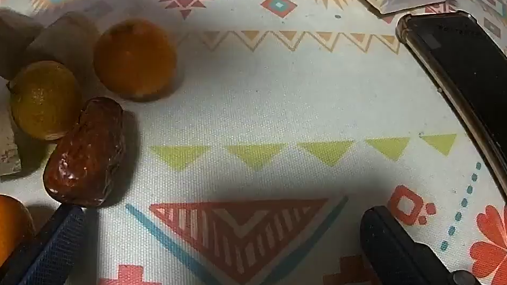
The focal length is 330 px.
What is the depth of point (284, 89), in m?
0.15
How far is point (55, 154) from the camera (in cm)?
10.2
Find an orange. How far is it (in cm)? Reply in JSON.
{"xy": [135, 53], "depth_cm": 12.4}
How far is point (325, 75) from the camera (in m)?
0.15
